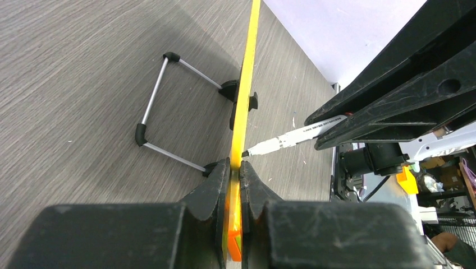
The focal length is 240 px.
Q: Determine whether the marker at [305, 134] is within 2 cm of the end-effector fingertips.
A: Nope
